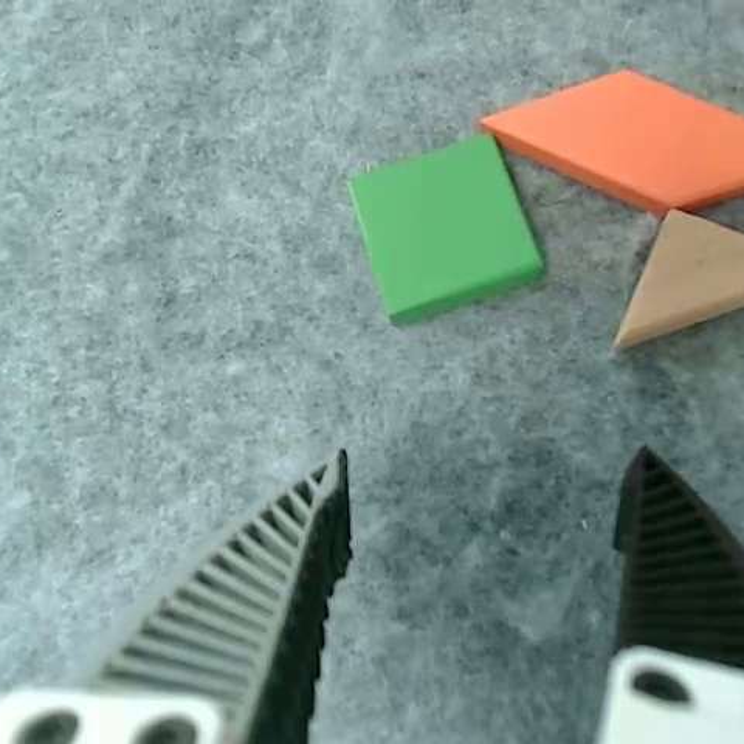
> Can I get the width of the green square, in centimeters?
3.2 cm
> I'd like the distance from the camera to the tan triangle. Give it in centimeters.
13.7 cm
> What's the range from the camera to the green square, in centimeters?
14.3 cm
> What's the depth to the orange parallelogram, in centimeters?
14.7 cm
